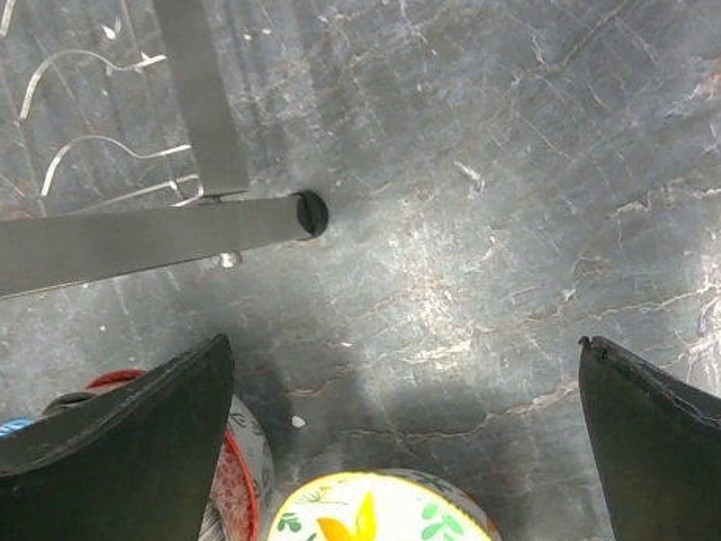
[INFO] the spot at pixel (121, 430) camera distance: 95 mm
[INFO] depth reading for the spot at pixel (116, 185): 347 mm
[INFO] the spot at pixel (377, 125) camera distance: 275 mm
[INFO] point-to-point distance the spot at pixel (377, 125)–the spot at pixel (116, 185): 159 mm
